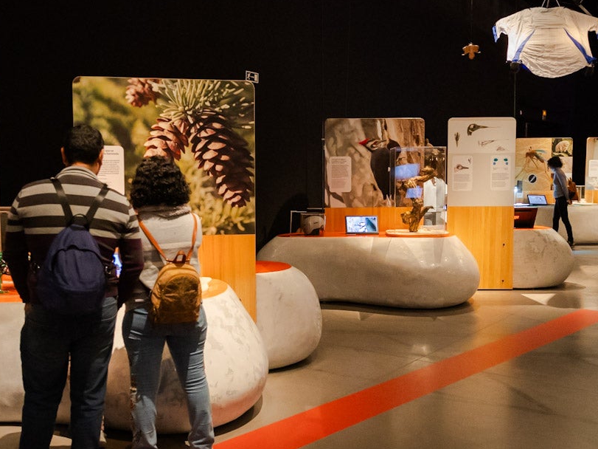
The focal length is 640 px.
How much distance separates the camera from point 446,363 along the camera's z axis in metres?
4.74

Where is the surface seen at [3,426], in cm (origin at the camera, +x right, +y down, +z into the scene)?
(-162, 111, 345)

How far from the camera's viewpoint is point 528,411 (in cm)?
378

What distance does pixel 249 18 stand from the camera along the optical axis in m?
6.71

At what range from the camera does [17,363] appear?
340cm

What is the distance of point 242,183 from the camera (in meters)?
4.07

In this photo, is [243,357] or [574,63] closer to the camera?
[243,357]

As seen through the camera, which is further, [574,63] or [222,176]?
[574,63]

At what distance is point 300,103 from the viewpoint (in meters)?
7.55

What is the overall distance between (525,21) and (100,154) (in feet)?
19.3

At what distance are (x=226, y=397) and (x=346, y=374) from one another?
1354 millimetres

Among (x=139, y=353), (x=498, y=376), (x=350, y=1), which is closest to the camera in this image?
(x=139, y=353)

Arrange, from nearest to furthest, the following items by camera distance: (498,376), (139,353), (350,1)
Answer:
(139,353) < (498,376) < (350,1)

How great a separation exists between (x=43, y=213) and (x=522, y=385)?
325 centimetres

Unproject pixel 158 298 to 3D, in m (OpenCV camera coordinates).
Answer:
(-0.61, 0.32, 2.78)

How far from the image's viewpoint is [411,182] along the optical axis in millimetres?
7260

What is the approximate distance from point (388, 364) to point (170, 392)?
79.0 inches

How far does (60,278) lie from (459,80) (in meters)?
9.37

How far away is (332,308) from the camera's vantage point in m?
6.84

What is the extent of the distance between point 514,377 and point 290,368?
1.58 meters

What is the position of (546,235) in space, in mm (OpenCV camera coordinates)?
(2977, 139, 7727)

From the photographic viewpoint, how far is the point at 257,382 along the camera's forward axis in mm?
3570

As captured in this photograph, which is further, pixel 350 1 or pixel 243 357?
pixel 350 1
